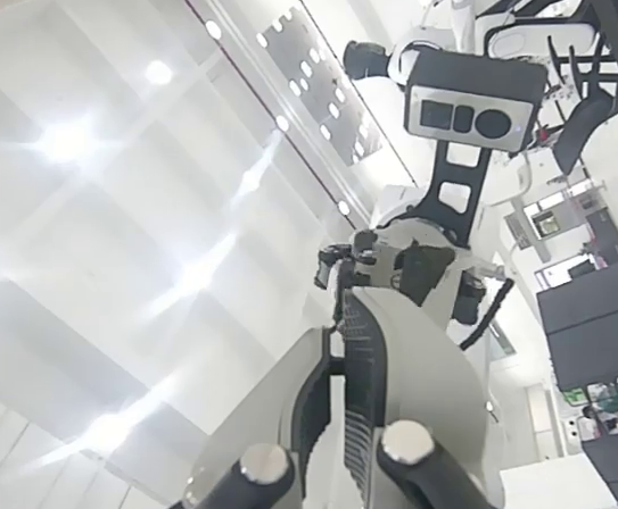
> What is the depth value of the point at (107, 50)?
Looks like 6.383 m.
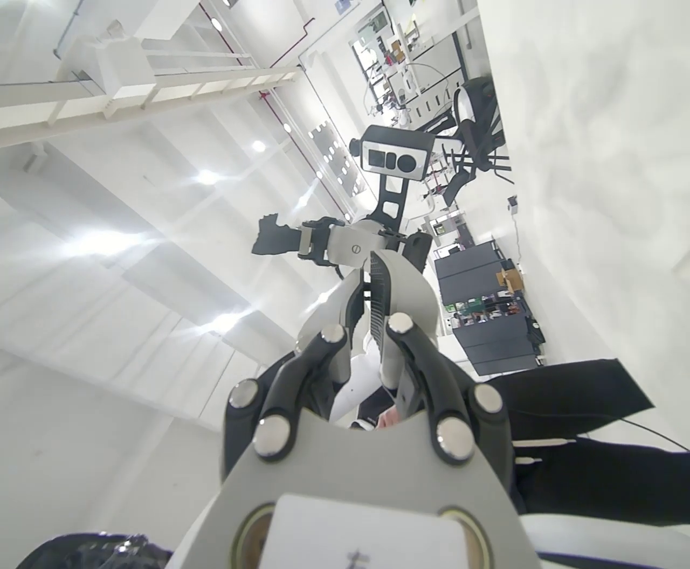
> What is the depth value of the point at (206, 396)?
Looks like 4.527 m.
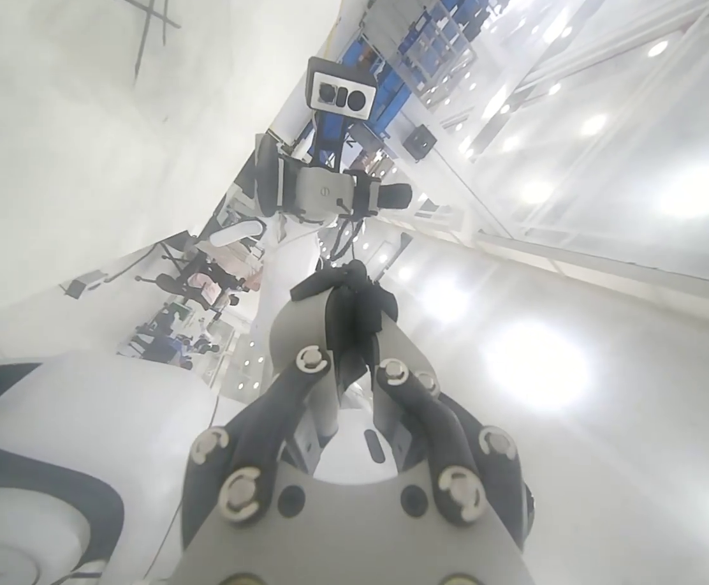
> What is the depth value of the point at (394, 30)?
Looks like 4.007 m.
